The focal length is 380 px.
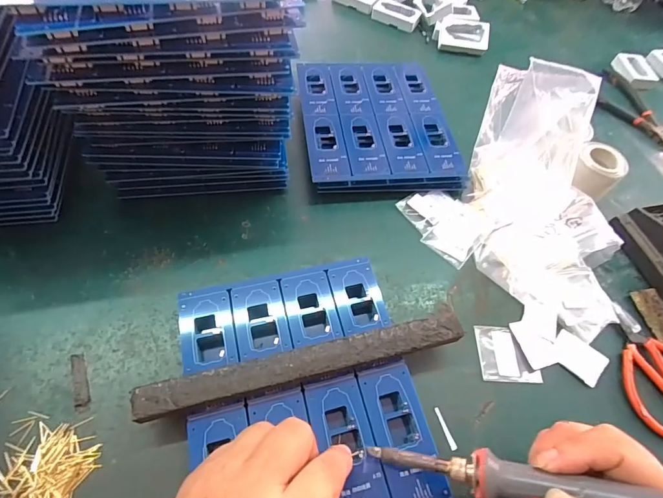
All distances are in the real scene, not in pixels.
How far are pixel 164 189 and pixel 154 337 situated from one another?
0.146 m

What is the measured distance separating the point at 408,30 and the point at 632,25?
0.421 meters

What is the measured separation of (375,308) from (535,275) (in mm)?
167

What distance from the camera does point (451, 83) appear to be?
20.78 inches

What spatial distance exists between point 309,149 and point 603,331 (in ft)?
1.062

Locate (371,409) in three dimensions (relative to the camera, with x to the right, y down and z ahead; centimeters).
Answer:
(2.9, 11.6, 27.5)

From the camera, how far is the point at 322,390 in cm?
27.8

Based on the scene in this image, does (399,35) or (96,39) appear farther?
(399,35)

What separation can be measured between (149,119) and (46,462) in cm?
25.2

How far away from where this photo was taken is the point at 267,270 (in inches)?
13.47

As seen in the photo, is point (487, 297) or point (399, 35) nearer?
point (487, 297)

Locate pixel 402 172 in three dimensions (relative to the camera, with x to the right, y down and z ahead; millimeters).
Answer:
(73, -78, 385)

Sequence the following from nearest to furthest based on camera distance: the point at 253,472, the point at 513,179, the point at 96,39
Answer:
1. the point at 253,472
2. the point at 96,39
3. the point at 513,179

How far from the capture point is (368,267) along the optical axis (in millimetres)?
332

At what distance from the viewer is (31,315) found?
30.3 centimetres

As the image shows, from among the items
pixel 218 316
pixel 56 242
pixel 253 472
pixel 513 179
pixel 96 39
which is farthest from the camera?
pixel 513 179

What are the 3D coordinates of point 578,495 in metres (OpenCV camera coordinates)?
(0.129, 0.129, 0.198)

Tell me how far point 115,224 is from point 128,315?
0.306ft

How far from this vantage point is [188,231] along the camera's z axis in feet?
1.167

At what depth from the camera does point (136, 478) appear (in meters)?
0.260

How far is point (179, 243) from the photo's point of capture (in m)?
0.349

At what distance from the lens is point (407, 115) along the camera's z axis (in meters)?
0.429

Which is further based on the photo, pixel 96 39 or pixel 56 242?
pixel 56 242
